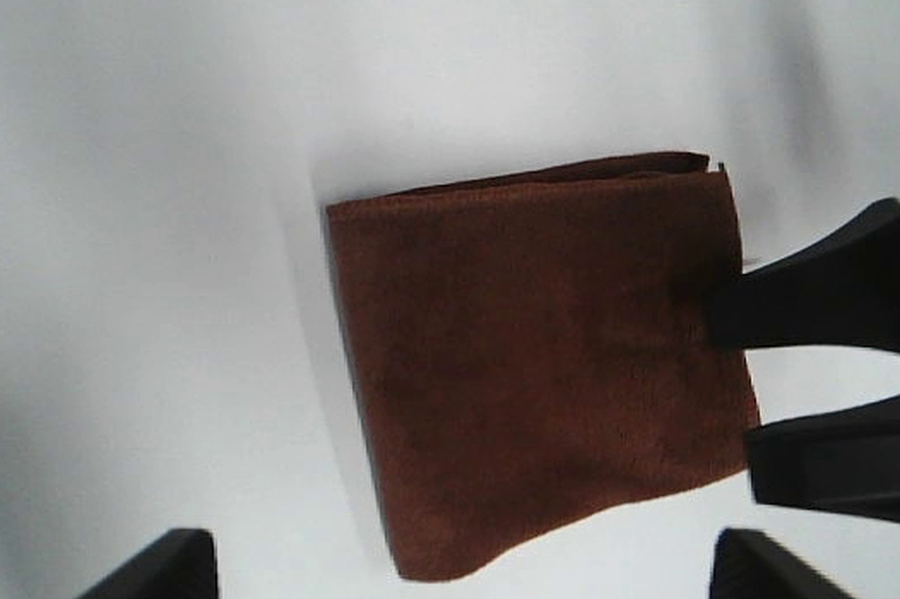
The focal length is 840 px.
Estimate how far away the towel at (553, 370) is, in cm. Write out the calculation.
True size ≈ 12.9 cm
Endpoints: (522, 175), (578, 519)
Apparent size = √((578 − 522)² + (519 − 175)²) = 349 px
Distance = focal length × true size / apparent size = 840 × 12.9 / 349 = 31.0 cm
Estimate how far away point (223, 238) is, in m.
0.267
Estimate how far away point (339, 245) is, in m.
0.271
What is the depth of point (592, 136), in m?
0.319
